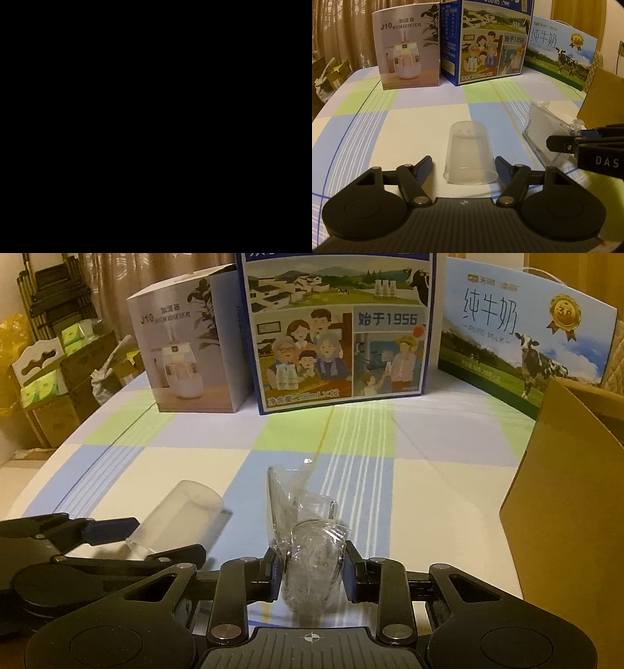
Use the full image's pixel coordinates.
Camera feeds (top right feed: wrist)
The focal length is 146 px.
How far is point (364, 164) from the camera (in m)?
0.155
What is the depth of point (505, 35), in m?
0.292
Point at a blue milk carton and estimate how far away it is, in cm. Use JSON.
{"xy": [487, 42], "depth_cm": 28.2}
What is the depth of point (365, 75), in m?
0.364
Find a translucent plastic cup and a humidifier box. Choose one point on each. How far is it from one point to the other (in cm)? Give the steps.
Translucent plastic cup: pixel (469, 153), depth ≈ 14.1 cm
Humidifier box: pixel (407, 52), depth ≈ 25.0 cm
Gap across the image ≈ 20.8 cm
Depth gap = 25.0 - 14.1 = 10.9 cm
Straight-line distance = √(gap across the image² + depth gap²) = √(20.8² + 10.9²) = 23.5 cm
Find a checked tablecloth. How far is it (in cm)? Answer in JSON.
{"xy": [409, 121], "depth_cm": 22.5}
